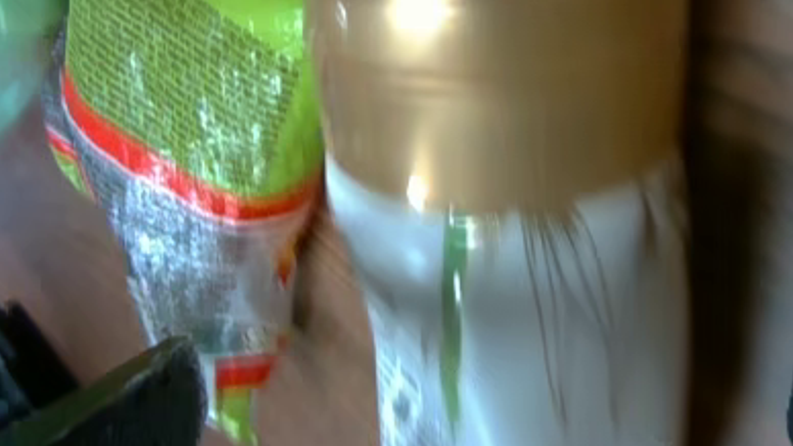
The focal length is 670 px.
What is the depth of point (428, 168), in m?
0.08
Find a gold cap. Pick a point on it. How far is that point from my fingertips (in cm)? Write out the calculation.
Where the fingertips would meet: at (491, 375), depth ≈ 9.5 cm
Gold cap: at (495, 19), depth ≈ 7.6 cm
Forward = object depth − fingertip depth = 7.6 − 9.5 = -1.9 cm
Right of the fingertips ≈ 0.1 cm
Down from the fingertips ≈ -4.8 cm
Total distance = √(forward² + right² + down²) = √((-1.9)² + 0.1² + (-4.8)²) = 5.2 cm
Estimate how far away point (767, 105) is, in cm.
9.5
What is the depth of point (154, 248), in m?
0.16
